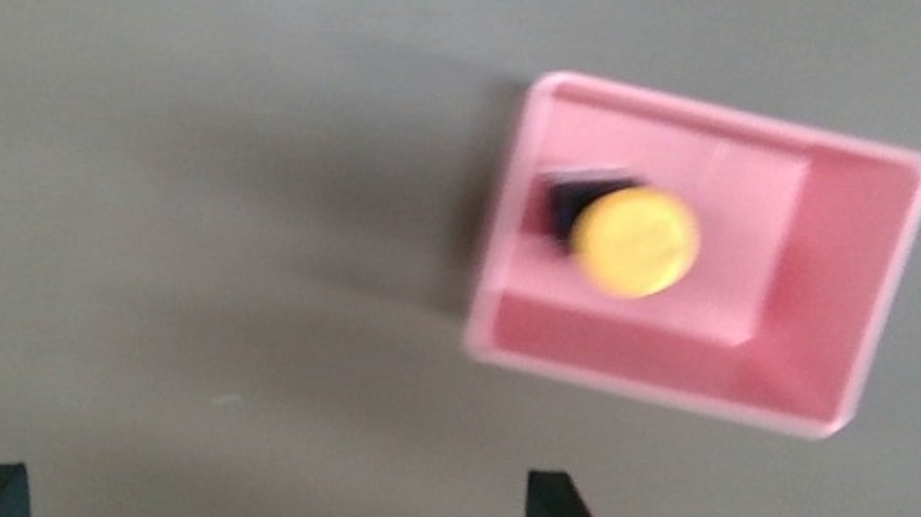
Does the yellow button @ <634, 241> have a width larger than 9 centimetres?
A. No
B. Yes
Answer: A
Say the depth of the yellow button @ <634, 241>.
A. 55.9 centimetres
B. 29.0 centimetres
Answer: B
